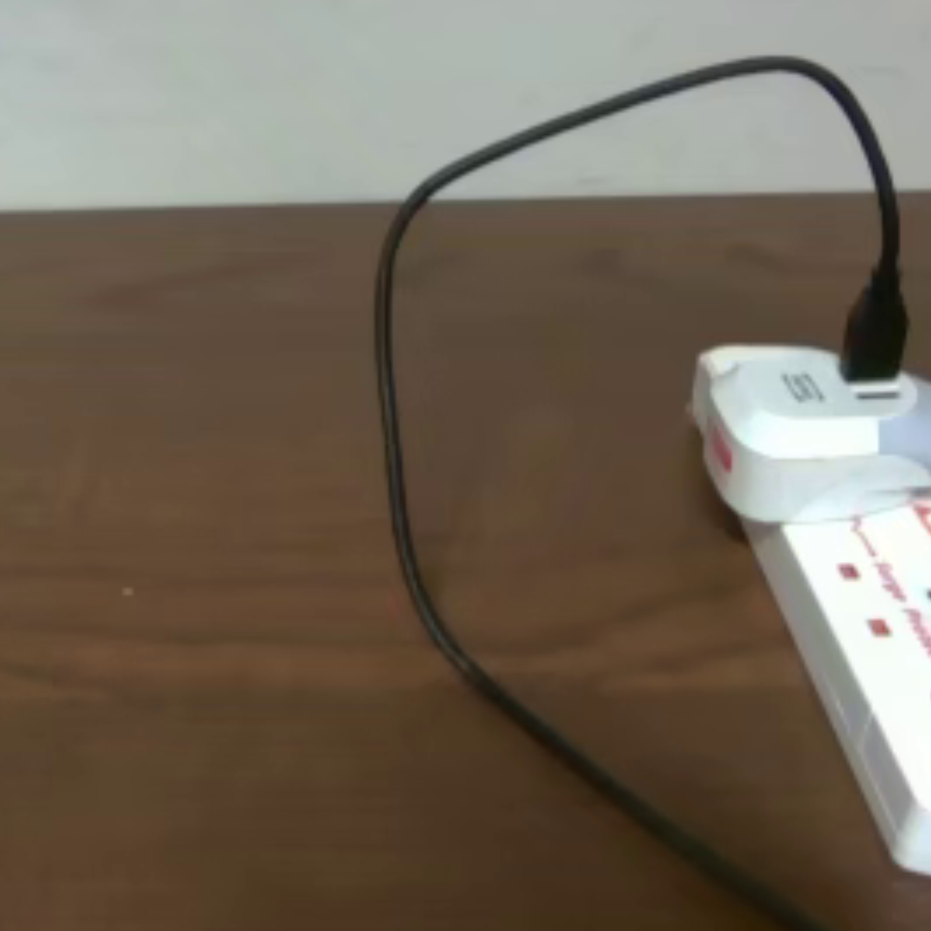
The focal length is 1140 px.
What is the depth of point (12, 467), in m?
0.416
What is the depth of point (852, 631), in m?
0.289
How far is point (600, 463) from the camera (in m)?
0.403
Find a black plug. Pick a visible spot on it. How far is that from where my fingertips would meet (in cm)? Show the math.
Where the fingertips would meet: at (375, 786), depth ≈ 9.5 cm
Black plug: at (873, 341), depth ≈ 33.9 cm
Forward = object depth − fingertip depth = 33.9 − 9.5 = 24.4 cm
Right of the fingertips ≈ 14.8 cm
Down from the fingertips ≈ -4.3 cm
Total distance = √(forward² + right² + down²) = √(24.4² + 14.8² + (-4.3)²) = 28.9 cm
